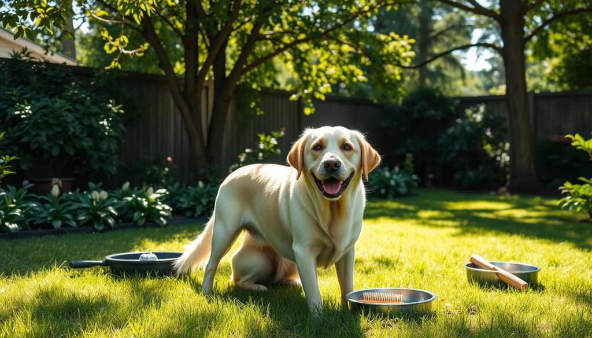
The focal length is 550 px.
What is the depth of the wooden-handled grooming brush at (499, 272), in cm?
365.6
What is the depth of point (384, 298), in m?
3.148
